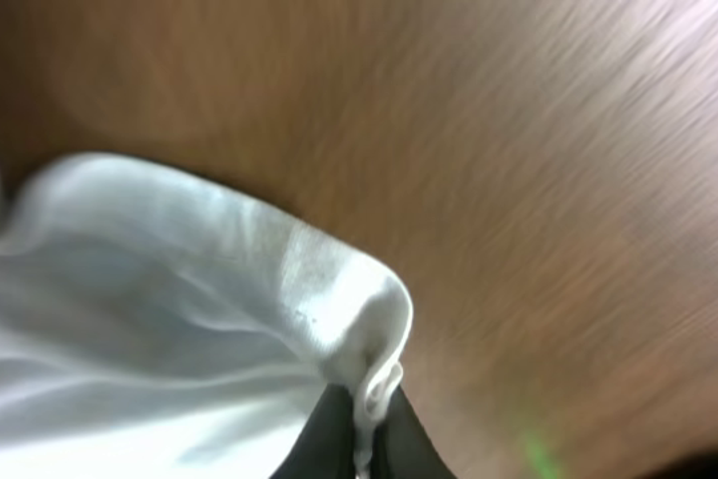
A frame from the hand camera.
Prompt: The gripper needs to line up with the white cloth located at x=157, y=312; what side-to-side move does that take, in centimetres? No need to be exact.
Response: 5 cm to the left

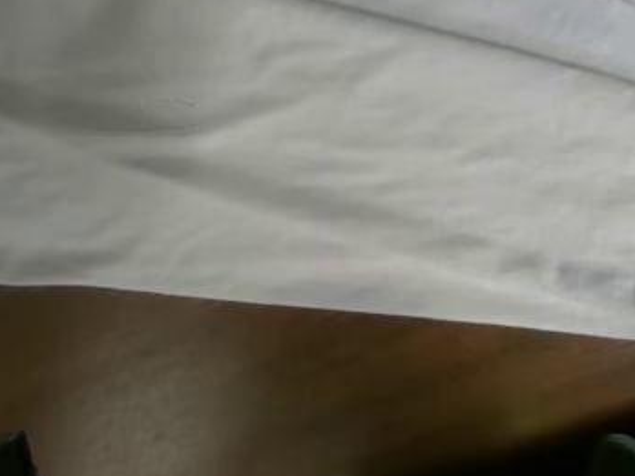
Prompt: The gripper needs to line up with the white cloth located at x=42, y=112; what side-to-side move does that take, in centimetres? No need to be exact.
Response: 11 cm to the left

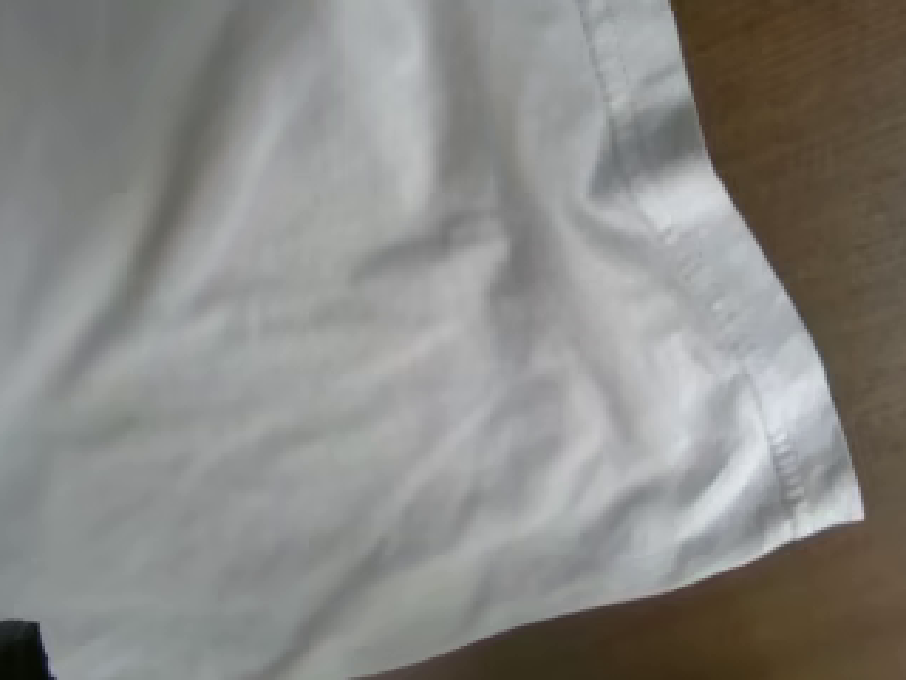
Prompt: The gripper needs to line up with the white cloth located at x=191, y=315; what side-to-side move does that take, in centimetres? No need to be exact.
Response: 8 cm to the left

